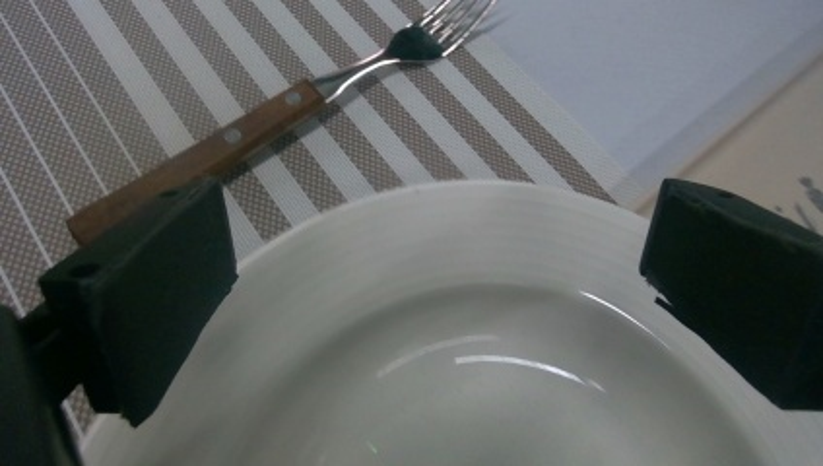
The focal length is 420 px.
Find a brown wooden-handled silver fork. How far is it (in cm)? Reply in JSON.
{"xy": [435, 33], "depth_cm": 19.3}
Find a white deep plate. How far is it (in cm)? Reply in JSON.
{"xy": [441, 332], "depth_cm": 13.0}
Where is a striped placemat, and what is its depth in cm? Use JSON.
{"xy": [129, 74], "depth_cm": 17.4}
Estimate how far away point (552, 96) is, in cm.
19.1
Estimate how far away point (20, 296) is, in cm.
14.0
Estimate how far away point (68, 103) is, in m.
0.166
